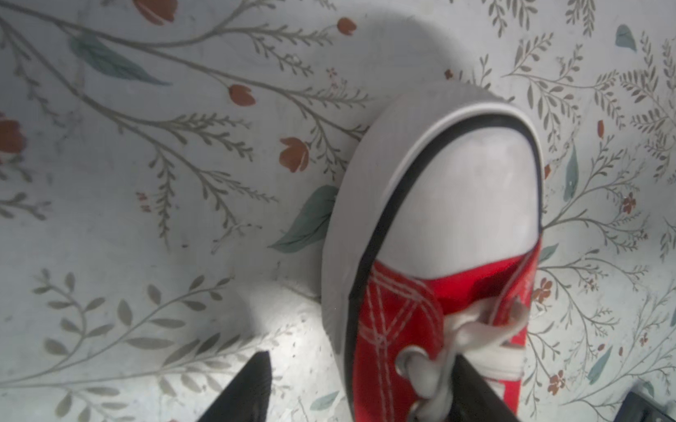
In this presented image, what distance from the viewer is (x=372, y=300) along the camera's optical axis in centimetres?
8.0

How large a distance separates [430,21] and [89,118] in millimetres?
120

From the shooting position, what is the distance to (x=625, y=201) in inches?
6.86

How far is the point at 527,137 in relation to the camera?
0.08 metres

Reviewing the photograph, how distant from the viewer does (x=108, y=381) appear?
0.314 ft

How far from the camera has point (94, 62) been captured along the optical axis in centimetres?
8.0

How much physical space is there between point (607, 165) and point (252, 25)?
209 millimetres

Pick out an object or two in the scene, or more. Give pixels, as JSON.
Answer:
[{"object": "laces", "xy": [474, 335]}]

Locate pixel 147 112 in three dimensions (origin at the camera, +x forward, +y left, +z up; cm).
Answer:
(8.6, 5.6, 2.7)

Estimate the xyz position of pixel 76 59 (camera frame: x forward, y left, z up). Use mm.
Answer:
(79, 70, 38)

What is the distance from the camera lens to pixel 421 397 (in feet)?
0.26

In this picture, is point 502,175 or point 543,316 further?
point 543,316

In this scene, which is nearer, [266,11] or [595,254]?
[266,11]

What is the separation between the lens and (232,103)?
9.3cm

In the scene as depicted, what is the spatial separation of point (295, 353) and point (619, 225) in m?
0.22

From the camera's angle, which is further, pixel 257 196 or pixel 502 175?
pixel 257 196

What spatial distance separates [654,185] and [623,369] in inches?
5.63

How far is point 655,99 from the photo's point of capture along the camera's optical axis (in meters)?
0.17
